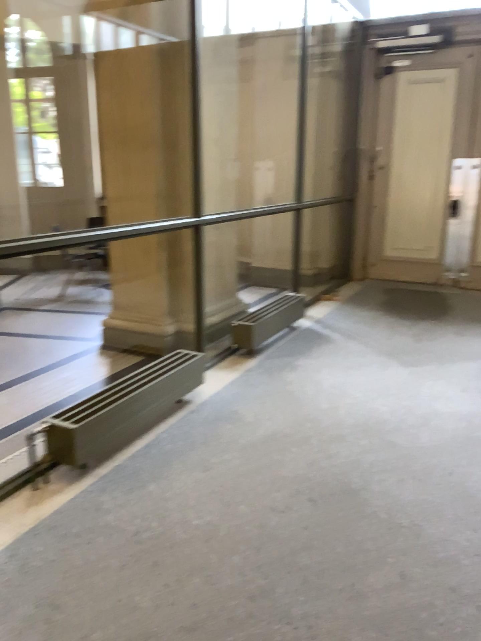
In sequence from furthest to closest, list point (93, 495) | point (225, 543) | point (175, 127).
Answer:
point (175, 127) → point (93, 495) → point (225, 543)

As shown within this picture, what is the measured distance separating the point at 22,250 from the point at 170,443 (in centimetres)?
130

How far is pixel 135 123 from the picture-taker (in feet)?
13.7

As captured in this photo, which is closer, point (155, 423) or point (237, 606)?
point (237, 606)

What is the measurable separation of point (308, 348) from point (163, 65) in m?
2.54

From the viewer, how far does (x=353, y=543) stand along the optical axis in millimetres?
2195

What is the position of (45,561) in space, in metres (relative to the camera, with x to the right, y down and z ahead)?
(-0.76, 0.94, 2.09)

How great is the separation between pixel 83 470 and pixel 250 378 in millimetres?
1563

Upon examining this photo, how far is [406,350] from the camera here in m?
4.55

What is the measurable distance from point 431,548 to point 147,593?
1.13 metres

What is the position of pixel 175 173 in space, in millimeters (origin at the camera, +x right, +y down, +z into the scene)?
(-534, -1178, 4336)

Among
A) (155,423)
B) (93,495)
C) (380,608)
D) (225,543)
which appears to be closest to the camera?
(380,608)

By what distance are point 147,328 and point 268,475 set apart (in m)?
2.25

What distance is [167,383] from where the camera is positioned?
3215mm

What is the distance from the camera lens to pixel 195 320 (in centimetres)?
466

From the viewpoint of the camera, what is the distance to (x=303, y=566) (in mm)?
2072

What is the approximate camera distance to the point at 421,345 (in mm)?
4664

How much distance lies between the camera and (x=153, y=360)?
11.9 feet

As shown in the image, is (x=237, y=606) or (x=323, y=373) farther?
(x=323, y=373)

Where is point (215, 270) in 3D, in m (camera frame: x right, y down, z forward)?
(-0.24, -0.44, 4.93)

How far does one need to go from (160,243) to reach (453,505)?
303 cm

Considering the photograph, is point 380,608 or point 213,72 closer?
point 380,608

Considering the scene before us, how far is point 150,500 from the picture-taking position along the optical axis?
248 centimetres
